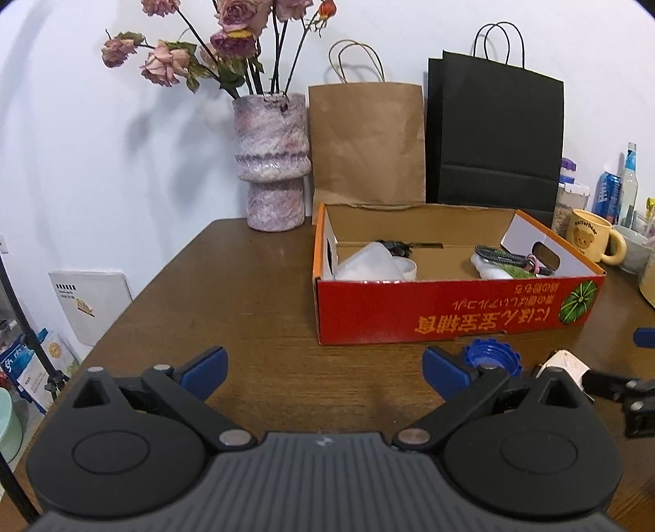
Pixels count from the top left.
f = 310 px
Could you estimate how far pixel [509, 341] is from the camera? (in cm) Number only.

26.4

Checking: how far is pixel [199, 319] from my camera right now? (in cm) Number only.

31.6

Camera-to-pixel [343, 274] range? (in cm) Number only.

31.6

Tell me the distance between the camera and pixel [163, 350]. (in cm) Number only.

27.1

Depth comparison between pixel [147, 130] and pixel [533, 194]: which is farther?

pixel [147, 130]

